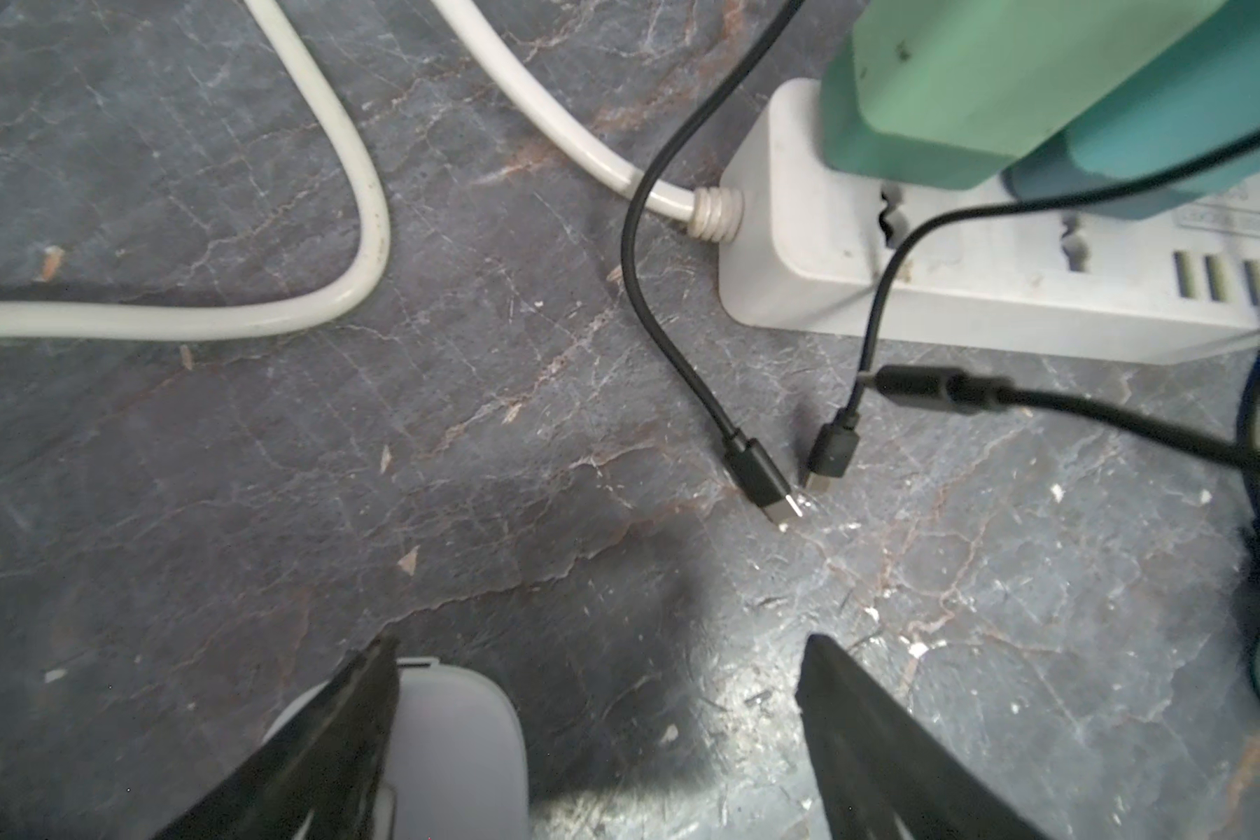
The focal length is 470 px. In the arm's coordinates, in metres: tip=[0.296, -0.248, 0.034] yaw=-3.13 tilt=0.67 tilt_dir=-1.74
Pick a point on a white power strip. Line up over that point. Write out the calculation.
White power strip: pixel (1141, 316)
Spot straight below the gripper: (583, 643)
Offset right in the image: about 0.136 m
Offset up in the image: about 0.072 m
Image right, in the arm's axes = (cos(yaw), sin(yaw)) = (cos(-3.13), sin(-3.13)) = (-1.000, -0.012)
Image up, in the arm's axes = (-sin(yaw), cos(yaw)) = (0.012, -1.000)
Move = offset right * image right + offset up * image up = 0.136 * (-1.000, -0.012) + 0.072 * (0.012, -1.000) = (-0.135, -0.074) m
Target = tip + move = (0.296, -0.248) + (-0.135, -0.074) = (0.161, -0.322) m
Length of the move = sqrt((-0.135)^2 + (-0.074)^2) = 0.154 m
Lined up already (within 0.02 m)? 0.154 >= 0.02, so no
